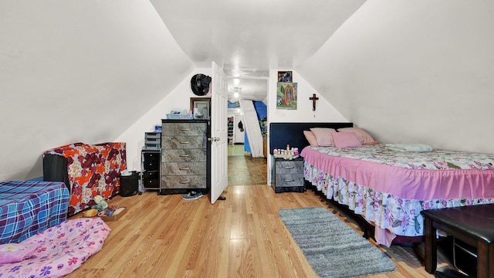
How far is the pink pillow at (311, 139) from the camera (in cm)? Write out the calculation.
Edges: (306, 130), (315, 146)
Physical span ≈ 34.2 cm
Span in the image = √((315 − 306)² + (146 − 130)²) = 18 px
Focal length ≈ 200 px
Distance from the camera = focal length × physical span ÷ span in the image = 200 × 34.2 ÷ 18 = 380.0 cm
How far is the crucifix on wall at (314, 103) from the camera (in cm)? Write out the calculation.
Edges: (311, 96), (315, 110)
Physical span ≈ 29.2 cm
Span in the image = √((315 − 311)² + (110 − 96)²) = 15 px
Distance from the camera = focal length × physical span ÷ span in the image = 200 × 29.2 ÷ 15 = 389.3 cm
